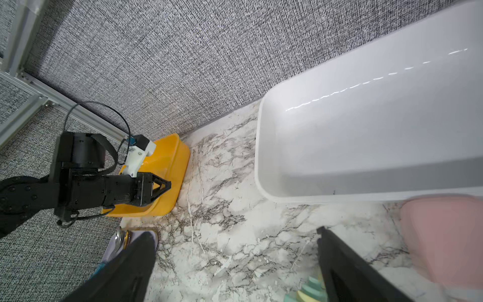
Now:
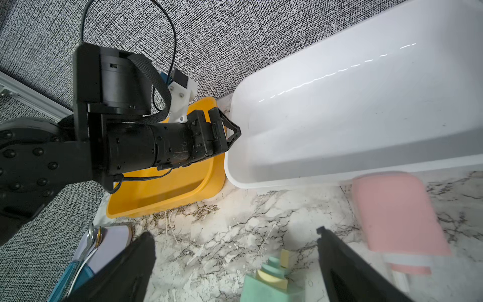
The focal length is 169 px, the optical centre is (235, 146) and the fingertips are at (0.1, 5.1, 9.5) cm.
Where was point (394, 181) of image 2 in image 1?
[458, 205]
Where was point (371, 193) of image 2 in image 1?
[425, 216]
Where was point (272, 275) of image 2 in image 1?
[314, 298]
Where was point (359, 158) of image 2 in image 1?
[403, 174]
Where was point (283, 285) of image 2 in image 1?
out of view
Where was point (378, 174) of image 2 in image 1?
[436, 196]
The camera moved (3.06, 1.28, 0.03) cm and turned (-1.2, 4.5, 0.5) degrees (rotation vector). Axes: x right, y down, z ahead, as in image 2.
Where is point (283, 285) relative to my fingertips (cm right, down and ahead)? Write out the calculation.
In image 1: out of view, so can't triangulate
Estimated depth: about 18.3 cm
Right of the camera: about 5.2 cm
Down from the camera: about 14.0 cm
Offset = (right, down, depth) - fingertips = (5.2, 14.0, 18.3) - (0.1, 5.1, 9.5) = (5.1, 8.9, 8.8) cm
Is that point where the fingertips would close? no
